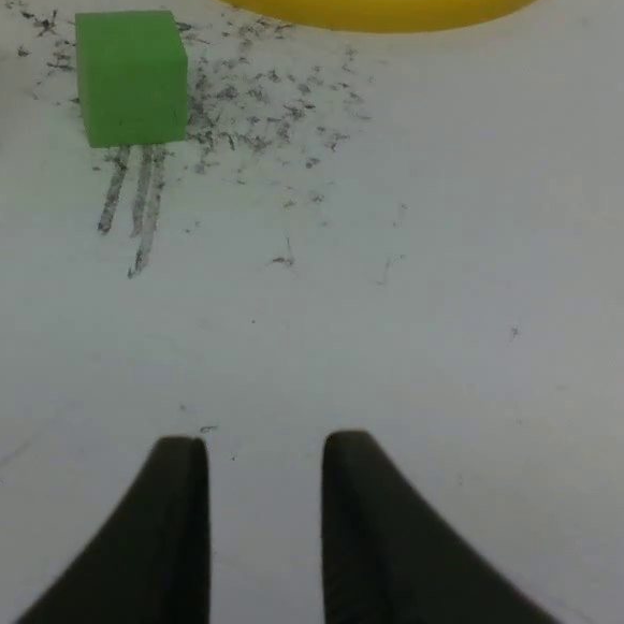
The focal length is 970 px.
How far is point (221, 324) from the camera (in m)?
0.288
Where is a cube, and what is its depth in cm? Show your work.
Pixel: (130, 47)
Endpoints: (129, 12), (135, 144)
Apparent size = √((135 - 129)² + (144 - 12)²) = 132 px
Real size ≈ 4.6 cm
Distance from the camera = focal length × real size / apparent size = 970 × 4.6 / 132 = 33.8 cm
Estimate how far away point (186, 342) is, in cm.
28.2
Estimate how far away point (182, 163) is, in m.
0.342
